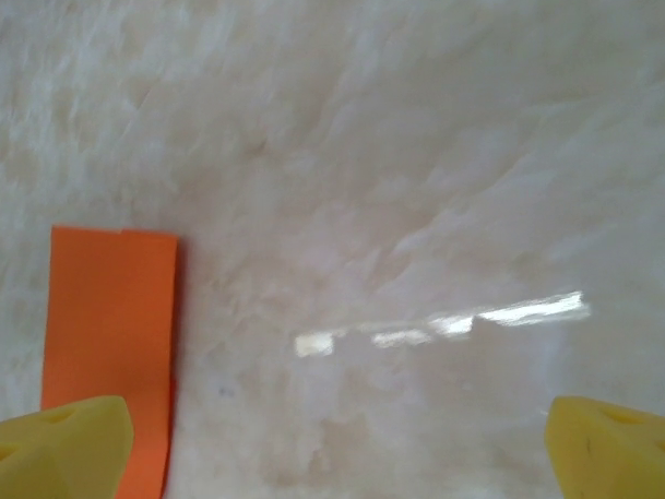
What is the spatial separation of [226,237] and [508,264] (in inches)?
6.63

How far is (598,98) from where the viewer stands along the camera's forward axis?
0.553 ft

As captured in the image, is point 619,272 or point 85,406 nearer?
point 85,406

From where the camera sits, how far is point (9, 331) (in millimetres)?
420

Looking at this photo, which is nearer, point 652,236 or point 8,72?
point 652,236

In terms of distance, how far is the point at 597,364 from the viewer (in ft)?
0.528

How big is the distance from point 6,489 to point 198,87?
11.09 inches

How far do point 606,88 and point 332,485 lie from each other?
219 mm

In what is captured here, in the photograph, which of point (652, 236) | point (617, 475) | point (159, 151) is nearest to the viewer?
point (617, 475)

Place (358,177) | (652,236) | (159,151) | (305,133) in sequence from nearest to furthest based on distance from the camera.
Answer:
(652,236) → (358,177) → (305,133) → (159,151)

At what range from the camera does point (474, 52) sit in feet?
0.645

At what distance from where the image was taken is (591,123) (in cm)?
16.9

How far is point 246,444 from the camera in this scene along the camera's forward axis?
0.820 ft

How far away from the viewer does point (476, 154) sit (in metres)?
0.192

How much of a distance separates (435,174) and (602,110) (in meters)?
0.070

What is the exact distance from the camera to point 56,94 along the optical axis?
1.326 feet

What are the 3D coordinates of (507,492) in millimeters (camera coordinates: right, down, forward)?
(72, 101, 174)

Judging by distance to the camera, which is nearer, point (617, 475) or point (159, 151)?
point (617, 475)

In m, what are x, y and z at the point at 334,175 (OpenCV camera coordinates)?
(0.001, -0.040, 0.232)

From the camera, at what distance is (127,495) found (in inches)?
11.74

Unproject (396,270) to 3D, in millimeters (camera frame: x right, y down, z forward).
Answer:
(31, 10, 209)

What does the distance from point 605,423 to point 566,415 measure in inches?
0.44

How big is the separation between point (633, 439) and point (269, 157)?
0.226 meters
